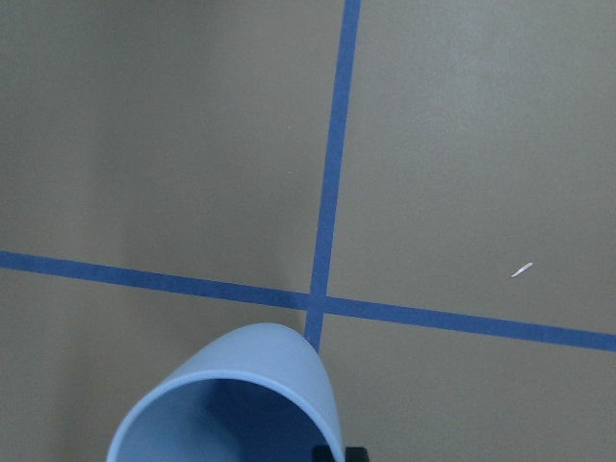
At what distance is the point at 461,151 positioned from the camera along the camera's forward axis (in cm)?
26.9

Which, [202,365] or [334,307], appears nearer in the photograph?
[202,365]

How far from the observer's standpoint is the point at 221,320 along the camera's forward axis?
0.860 ft

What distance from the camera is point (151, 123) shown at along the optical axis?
26.9cm

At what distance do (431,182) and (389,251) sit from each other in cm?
4.9

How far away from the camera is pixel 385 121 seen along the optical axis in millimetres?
270

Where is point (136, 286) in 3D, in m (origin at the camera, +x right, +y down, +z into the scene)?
(-0.101, 0.031, 0.263)

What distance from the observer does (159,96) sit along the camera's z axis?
270 millimetres

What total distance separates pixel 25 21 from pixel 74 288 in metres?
0.167

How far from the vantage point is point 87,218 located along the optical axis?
26.6 centimetres

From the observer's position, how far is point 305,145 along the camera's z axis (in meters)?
0.269

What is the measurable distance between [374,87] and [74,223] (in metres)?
0.197

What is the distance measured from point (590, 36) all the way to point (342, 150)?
170 millimetres

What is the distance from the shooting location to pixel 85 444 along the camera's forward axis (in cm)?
25.7

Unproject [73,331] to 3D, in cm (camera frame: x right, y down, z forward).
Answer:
(-13.7, 5.7, 26.1)

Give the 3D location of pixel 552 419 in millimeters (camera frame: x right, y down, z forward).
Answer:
(142, 108, 260)

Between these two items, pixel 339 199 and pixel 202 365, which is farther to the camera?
pixel 339 199

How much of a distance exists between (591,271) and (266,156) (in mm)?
205

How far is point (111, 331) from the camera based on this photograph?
26.2 cm
